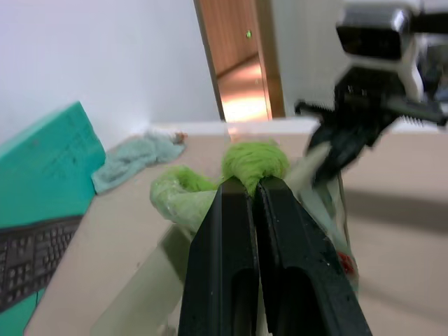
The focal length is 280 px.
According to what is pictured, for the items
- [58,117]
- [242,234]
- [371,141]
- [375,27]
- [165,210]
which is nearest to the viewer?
[242,234]

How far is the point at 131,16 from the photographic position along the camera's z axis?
2.500ft

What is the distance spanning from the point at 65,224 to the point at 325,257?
0.429 metres

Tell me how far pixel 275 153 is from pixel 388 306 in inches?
8.90

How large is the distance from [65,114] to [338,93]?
46.7 cm

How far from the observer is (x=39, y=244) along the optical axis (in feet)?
1.104

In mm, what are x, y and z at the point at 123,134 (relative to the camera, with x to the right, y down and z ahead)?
(-281, -88, 753)

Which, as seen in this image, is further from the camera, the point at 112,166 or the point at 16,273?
the point at 112,166

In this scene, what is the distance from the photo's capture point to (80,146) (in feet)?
1.684

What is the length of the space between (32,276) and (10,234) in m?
0.056

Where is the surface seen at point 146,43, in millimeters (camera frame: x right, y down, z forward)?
(-233, -364, 809)

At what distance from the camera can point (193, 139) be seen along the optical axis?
67.6cm

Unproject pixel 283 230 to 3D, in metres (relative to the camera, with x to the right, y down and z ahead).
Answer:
(0.014, 0.015, 0.065)

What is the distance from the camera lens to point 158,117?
0.859 metres

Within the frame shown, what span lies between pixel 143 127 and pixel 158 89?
0.447 feet

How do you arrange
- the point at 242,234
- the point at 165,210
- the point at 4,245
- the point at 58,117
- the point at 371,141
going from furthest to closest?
the point at 58,117 > the point at 4,245 > the point at 371,141 > the point at 165,210 > the point at 242,234

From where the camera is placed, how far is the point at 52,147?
42.2 centimetres

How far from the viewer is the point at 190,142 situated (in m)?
0.665

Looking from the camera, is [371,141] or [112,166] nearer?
[371,141]

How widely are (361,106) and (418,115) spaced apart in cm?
3.8

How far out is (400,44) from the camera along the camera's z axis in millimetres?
167

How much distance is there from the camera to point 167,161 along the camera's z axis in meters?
0.578
